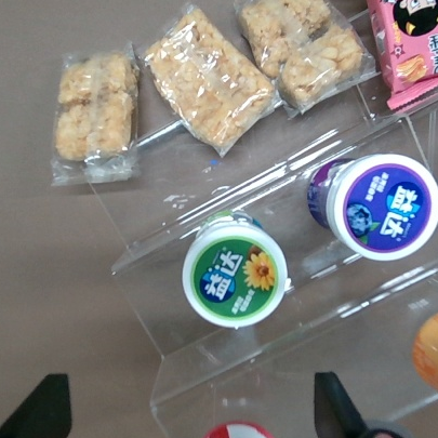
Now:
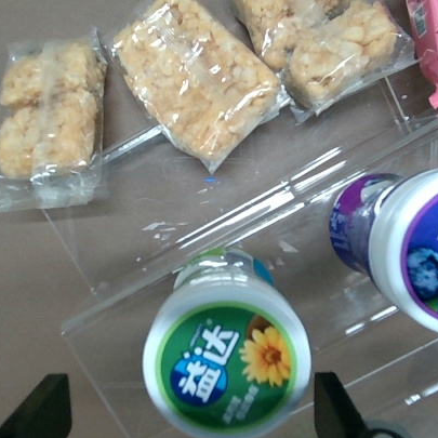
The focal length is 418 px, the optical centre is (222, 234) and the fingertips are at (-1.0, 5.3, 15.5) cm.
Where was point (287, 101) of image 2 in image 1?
[279, 102]
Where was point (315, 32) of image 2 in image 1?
[301, 51]
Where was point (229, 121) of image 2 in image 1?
[236, 118]
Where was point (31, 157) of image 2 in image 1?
[85, 143]
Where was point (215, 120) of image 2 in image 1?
[225, 117]
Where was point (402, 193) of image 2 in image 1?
[346, 169]
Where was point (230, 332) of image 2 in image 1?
[237, 255]
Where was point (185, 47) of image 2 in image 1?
[202, 59]
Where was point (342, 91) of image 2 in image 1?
[321, 96]
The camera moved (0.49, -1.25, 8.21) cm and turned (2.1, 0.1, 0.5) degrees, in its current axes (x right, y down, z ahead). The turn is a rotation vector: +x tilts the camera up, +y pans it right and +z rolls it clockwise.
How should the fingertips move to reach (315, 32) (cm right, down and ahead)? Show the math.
In image 1: (301, 51)
Lens distortion: small
With the camera's turn undone = (301, 51) rotated by (-2.1, -0.1, -0.5) degrees = (298, 68)
Disparity in y = 68 − 32 = 36 px
Pixels from centre = 68 − 234 = -166 px
Depth = (focal length × move down − pixels from centre × move ahead) / disparity = (418 × (-1.25) − (-166) × 8.21) / 36 = (-522.5 − (-1362.86)) / 36 = 840.36 / 36 = 23.3 cm
Right of the camera = (x − centre x) × depth / focal length = (315 − 222) × 23.3 / 418 = 5.2 cm
Down from the camera = (y − centre y) × depth / focal length = (32 − 234) × 23.3 / 418 = -11.3 cm
Offset = (right, down, depth) − fingertips = (5.2, -11.3, 23.3) − (-1.0, 5.3, 15.5) = (6.2, -16.6, 7.8) cm
Between the fingers? no
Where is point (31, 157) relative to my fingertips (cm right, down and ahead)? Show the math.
In image 1: (85, 143)
Lens distortion: small
With the camera's turn undone = (85, 143) rotated by (-2.1, -0.1, -0.5) degrees = (84, 160)
Disparity in x = 84 − 31 = 53 px
Pixels from centre = 84 − 222 = -138 px
Depth = (focal length × move right − pixels from centre × move ahead) / disparity = (418 × 0.49 − (-138) × 8.21) / 53 = (204.82 − (-1132.98)) / 53 = 1337.8 / 53 = 25.2 cm
Right of the camera = (x − centre x) × depth / focal length = (31 − 222) × 25.2 / 418 = -11.5 cm
Down from the camera = (y − centre y) × depth / focal length = (157 − 234) × 25.2 / 418 = -4.6 cm
Offset = (right, down, depth) − fingertips = (-11.5, -4.6, 25.2) − (-1.0, 5.3, 15.5) = (-10.5, -9.9, 9.7) cm
Between the fingers? no
